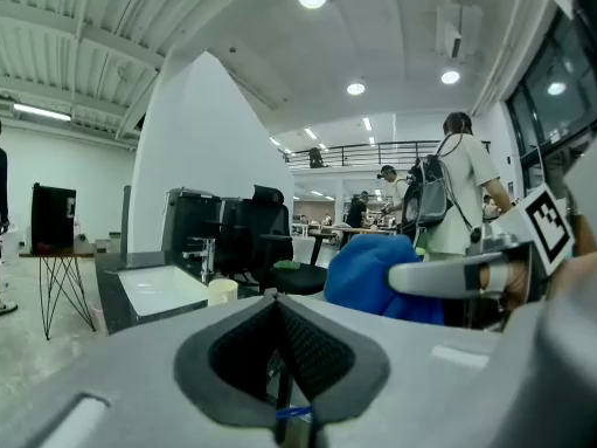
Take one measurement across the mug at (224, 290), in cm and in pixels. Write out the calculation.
Real size ~ 8.1 cm
Endpoints: (208, 292), (238, 290)
Size in the image = sqrt((238 - 208)**2 + (292 - 290)**2) = 30 px
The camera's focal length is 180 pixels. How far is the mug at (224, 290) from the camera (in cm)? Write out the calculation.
Depth = focal length * real size / size in the image = 180 * 8.1 / 30 = 48.6 cm
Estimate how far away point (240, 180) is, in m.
3.29
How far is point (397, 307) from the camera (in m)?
0.12
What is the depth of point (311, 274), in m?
1.20
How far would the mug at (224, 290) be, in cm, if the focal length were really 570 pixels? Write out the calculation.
Depth = focal length * real size / size in the image = 570 * 8.1 / 30 = 153.9 cm
